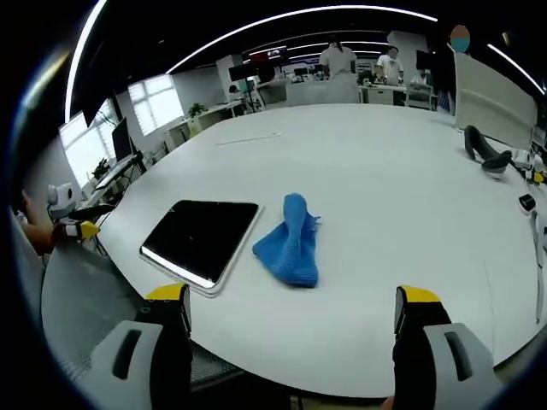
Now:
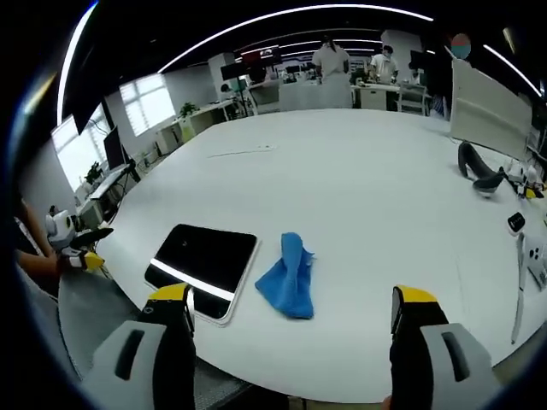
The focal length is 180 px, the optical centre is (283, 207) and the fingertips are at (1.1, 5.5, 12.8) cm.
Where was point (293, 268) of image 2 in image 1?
[296, 228]
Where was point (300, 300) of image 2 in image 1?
[303, 262]
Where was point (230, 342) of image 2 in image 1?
[219, 316]
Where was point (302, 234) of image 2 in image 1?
[306, 196]
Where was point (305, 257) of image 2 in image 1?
[309, 221]
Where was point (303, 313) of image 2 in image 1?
[307, 276]
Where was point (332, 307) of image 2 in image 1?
[338, 276]
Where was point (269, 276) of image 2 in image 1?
[269, 239]
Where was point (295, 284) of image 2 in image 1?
[297, 246]
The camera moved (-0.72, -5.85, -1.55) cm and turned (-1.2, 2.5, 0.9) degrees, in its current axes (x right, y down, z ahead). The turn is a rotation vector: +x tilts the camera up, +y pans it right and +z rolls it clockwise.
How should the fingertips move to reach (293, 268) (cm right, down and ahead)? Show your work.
In image 1: (296, 228)
Lens distortion: small
Corrected for the turn = (296, 228) rotated by (1.2, -2.5, -0.9) degrees = (288, 224)
Shift in y = 224 − 268 = -44 px
Pixels from centre = 224 − 207 = 17 px
Depth = (focal length × move down − pixels from centre × move ahead) / shift = (180 × (-5.85) − 17 × (-1.55)) / (-44) = (-1053 − (-26.35)) / (-44) = -1026.65 / (-44) = 23.3 cm
Right of the camera ≈ 1.4 cm
Down from the camera ≈ 8.1 cm
Offset = (right, down, depth) − fingertips = (1.4, 8.1, 23.3) − (1.1, 5.5, 12.8) = (0.3, 2.6, 10.5) cm
Between the fingers? no
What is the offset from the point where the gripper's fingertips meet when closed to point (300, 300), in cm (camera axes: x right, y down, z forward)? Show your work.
In image 1: (303, 262)
Lens distortion: too large to triangulate
Estimated depth ≈ 20.1 cm
Right of the camera ≈ 2.1 cm
Down from the camera ≈ 11.4 cm
Offset = (right, down, depth) − fingertips = (2.1, 11.4, 20.1) − (1.1, 5.5, 12.8) = (1.0, 5.9, 7.3) cm
Between the fingers? no
